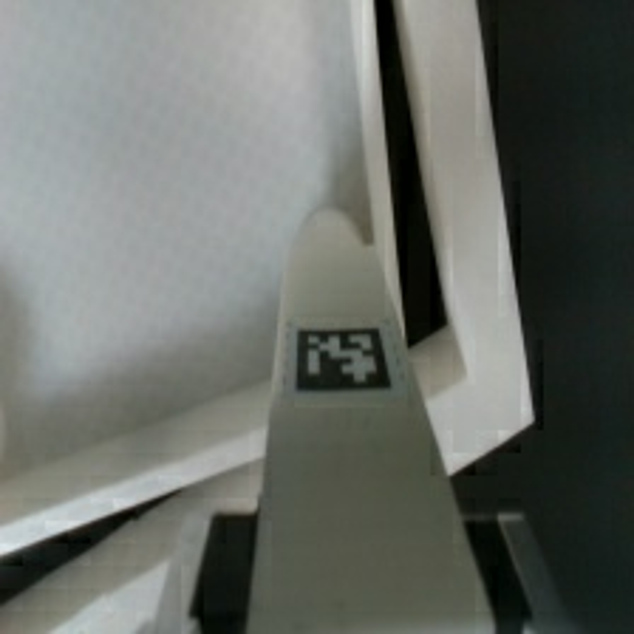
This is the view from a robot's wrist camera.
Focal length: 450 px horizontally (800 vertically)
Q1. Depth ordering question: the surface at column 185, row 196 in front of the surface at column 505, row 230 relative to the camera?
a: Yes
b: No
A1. b

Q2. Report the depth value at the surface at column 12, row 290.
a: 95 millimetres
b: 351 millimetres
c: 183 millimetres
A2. c

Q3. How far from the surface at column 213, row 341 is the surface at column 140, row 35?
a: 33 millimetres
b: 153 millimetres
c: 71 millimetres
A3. c

